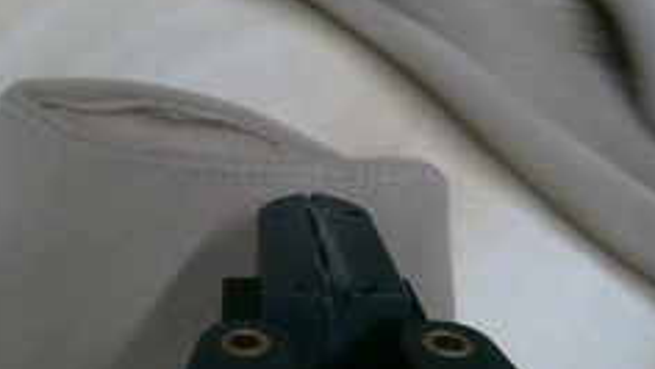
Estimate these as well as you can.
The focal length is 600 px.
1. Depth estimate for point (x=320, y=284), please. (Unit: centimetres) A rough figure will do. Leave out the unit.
8
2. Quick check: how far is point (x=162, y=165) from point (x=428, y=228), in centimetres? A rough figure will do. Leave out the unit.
5
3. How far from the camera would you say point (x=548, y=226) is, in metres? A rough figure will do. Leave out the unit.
0.13
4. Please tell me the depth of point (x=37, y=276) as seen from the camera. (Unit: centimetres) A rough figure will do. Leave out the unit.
9
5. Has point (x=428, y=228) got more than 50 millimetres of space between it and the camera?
yes
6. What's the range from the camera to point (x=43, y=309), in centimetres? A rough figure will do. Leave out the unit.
9
